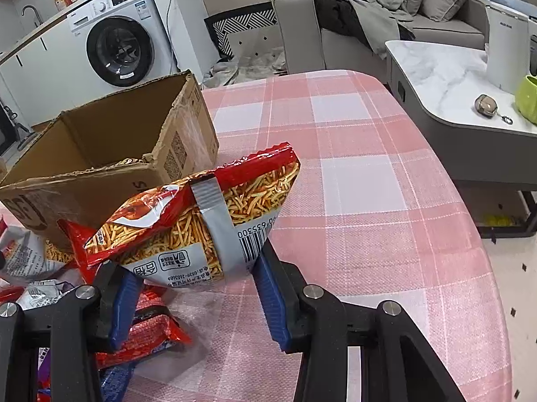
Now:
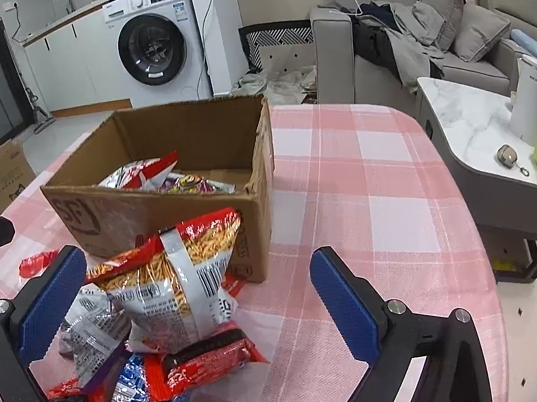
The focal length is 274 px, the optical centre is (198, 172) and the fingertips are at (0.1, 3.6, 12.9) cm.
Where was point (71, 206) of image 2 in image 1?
[18, 203]
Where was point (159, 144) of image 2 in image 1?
[104, 135]
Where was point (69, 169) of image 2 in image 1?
[19, 170]
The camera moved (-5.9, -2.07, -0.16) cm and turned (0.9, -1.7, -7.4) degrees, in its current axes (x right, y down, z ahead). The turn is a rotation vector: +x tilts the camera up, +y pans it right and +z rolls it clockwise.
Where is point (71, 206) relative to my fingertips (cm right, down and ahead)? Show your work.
Same point in image 1: (18, 203)
Lens distortion: too large to triangulate
Estimated depth ≈ 24.2 cm
Right of the camera ≈ -12.2 cm
Down from the camera ≈ 3.2 cm
Offset = (right, down, depth) − fingertips = (-12.2, 3.2, 24.2) − (0.1, 3.6, 12.9) = (-12.3, -0.4, 11.3) cm
If I closed now, would that point be between the fingertips? no
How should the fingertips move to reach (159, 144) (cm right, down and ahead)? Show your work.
Same point in image 1: (104, 135)
Lens distortion: too large to triangulate
Estimated depth ≈ 37.3 cm
Right of the camera = (x − centre x) × depth / focal length = (159 − 198) × 37.3 / 274 = -5.3 cm
Down from the camera = (y − centre y) × depth / focal length = (144 − 172) × 37.3 / 274 = -3.8 cm
Offset = (right, down, depth) − fingertips = (-5.3, -3.8, 37.3) − (0.1, 3.6, 12.9) = (-5.4, -7.4, 24.4) cm
If I closed now, would that point be between the fingertips? no
